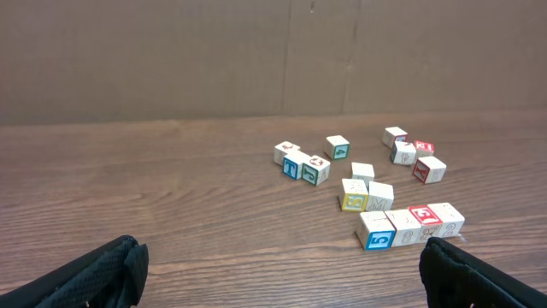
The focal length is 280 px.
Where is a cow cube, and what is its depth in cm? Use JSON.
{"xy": [374, 230], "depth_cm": 29.9}
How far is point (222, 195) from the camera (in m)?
0.383
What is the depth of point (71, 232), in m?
0.314
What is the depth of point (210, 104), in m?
0.602
